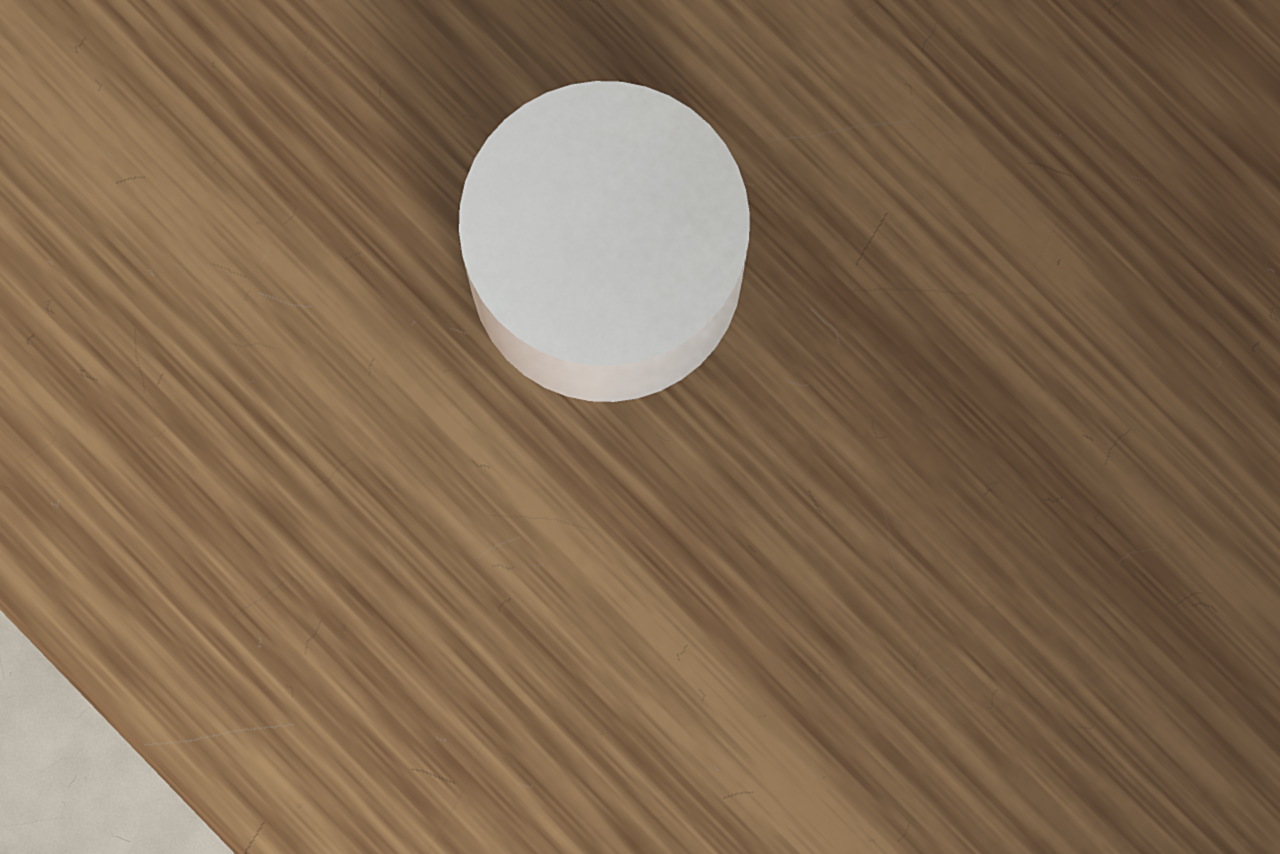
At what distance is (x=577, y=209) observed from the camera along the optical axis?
2.003ft

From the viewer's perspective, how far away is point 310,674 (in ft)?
2.098

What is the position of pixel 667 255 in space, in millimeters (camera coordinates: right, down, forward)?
(5, -32, 609)

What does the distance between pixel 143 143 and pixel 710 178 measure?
0.121m

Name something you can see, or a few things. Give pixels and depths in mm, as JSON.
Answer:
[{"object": "cylinder", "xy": [605, 239], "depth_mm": 610}]

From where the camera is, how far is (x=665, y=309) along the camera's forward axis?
608 mm

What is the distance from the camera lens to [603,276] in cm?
60.9

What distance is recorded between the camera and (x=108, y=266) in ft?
2.138

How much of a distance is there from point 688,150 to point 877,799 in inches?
5.19

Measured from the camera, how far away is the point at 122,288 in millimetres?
651

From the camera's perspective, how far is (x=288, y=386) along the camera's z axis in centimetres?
64.8

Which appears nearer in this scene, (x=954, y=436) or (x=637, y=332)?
(x=637, y=332)

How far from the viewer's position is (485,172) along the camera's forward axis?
2.006 ft

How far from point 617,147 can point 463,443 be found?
7.2cm

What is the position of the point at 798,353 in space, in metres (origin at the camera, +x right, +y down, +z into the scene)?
(0.031, -0.015, 0.649)

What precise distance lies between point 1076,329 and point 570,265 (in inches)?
4.27

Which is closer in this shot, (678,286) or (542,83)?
(678,286)

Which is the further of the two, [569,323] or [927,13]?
[927,13]
